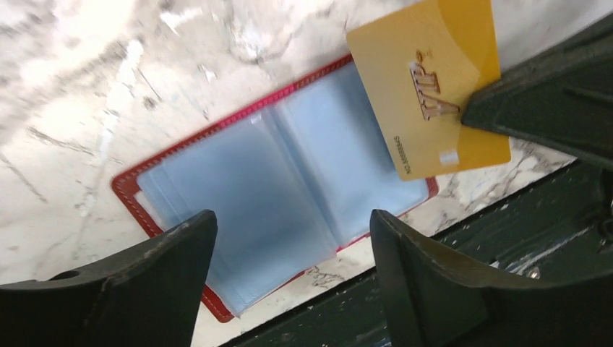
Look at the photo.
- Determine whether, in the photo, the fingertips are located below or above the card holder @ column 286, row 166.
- The fingertips appear below the card holder @ column 286, row 166 in the photo.
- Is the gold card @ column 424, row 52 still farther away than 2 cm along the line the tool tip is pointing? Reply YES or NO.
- YES
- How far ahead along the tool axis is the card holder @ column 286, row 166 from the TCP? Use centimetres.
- About 3.0 cm.
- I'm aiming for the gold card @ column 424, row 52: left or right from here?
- That's right.
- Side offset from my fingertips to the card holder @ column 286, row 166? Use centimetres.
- 0.5 cm left to line up with the card holder @ column 286, row 166.
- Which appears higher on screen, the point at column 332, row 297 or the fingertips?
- In the image, the fingertips appear higher than the point at column 332, row 297.
